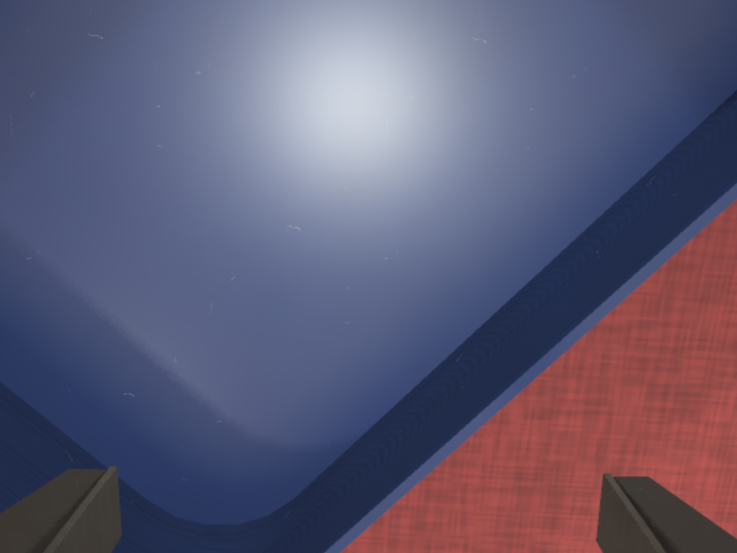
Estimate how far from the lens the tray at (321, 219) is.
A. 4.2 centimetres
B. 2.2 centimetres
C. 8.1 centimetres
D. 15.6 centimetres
D.
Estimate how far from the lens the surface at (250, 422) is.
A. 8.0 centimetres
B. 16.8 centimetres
B.
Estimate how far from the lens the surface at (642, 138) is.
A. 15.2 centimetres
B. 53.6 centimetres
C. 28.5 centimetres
A.
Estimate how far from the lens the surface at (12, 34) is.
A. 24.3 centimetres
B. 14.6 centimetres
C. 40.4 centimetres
B.
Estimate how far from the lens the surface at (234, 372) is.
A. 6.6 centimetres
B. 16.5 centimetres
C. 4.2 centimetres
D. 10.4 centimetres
B.
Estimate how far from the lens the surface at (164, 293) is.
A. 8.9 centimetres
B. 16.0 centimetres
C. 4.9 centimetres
B.
